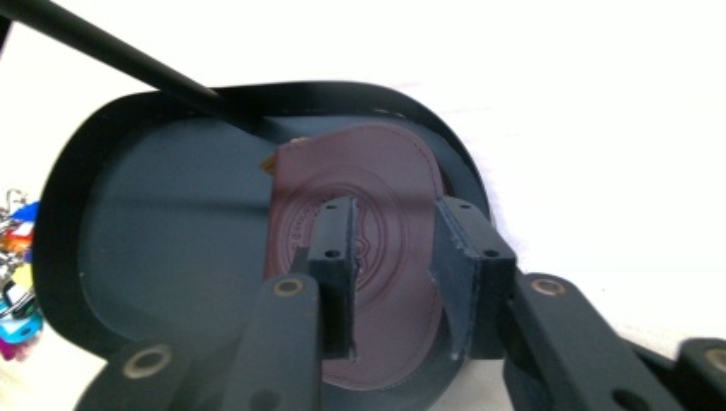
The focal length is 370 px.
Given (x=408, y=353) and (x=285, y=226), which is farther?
(x=285, y=226)

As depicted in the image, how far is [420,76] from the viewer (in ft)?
0.609

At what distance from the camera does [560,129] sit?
0.506 ft

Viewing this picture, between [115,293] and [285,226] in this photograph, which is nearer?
[285,226]

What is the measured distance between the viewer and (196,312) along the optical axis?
0.696 ft

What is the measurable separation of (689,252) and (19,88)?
1.755ft

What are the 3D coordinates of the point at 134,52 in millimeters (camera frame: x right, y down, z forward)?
(-93, -63, 151)

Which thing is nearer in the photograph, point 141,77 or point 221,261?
point 141,77

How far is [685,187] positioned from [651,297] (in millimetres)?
42

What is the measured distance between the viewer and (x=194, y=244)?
223 millimetres

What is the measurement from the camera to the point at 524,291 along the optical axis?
7.0cm

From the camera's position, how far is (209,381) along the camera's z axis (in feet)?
0.201

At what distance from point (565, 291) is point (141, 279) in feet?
0.811

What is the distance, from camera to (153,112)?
0.254m

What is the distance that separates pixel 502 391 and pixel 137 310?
0.215 meters

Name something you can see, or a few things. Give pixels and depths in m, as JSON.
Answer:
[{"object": "brown pouch", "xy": [368, 257], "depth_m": 0.145}]

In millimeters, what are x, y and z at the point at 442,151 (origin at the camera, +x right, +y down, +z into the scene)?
(37, -25, 169)

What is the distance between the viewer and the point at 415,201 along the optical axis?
14.3 centimetres
